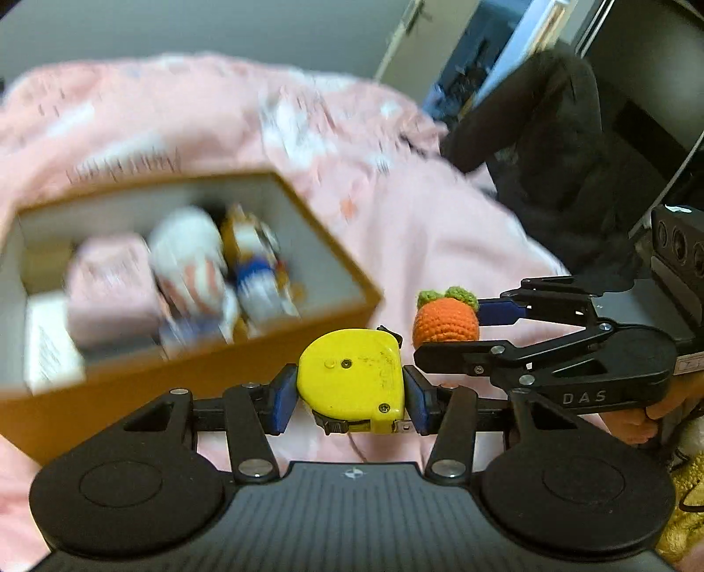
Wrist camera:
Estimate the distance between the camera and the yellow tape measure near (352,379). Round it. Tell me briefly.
About 14 centimeters.

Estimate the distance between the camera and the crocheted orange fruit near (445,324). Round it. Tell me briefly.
About 18 centimeters.

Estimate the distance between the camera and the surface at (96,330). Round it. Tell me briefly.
About 21 centimeters.

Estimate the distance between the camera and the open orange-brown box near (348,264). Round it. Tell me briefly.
About 25 centimeters.

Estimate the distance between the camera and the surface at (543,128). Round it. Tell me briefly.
About 45 centimeters.

